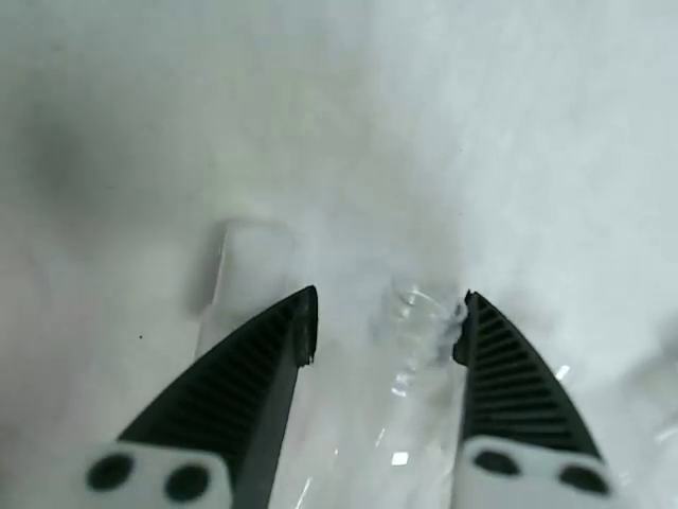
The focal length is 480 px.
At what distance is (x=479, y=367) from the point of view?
0.335 feet

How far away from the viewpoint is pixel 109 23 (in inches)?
4.36

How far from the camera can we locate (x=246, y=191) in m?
0.126

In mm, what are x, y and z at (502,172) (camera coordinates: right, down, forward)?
(40, -21, 123)

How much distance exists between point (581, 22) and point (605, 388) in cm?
10.5

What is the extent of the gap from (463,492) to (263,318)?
0.210 ft

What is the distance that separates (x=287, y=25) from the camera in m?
0.110

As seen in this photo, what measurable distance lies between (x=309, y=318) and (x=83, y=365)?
0.080 metres

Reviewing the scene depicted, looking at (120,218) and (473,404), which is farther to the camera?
(120,218)

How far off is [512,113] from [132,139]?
3.74 inches

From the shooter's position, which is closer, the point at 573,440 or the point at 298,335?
the point at 573,440

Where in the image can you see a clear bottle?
[415,319]

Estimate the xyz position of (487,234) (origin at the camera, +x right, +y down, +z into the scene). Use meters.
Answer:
(0.038, -0.005, 0.130)

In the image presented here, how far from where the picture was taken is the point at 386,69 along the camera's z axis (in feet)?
0.373

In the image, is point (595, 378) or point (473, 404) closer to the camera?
point (473, 404)

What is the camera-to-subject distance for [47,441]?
16.7cm

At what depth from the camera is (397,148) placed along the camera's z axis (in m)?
0.121

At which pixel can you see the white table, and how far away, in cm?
(477, 106), 11.7 cm

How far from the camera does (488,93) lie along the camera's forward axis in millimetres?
116
